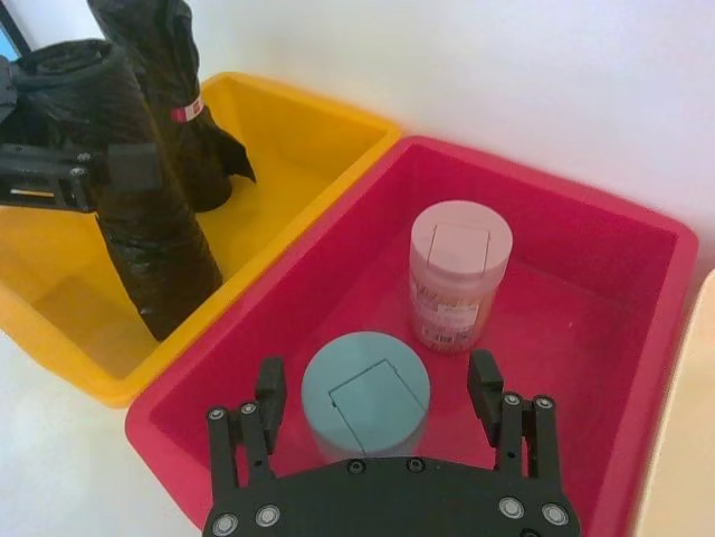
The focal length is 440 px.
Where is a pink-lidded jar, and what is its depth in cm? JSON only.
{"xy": [458, 274], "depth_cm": 20.5}
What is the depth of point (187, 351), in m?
0.20
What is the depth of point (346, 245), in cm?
26.8
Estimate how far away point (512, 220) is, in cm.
28.6
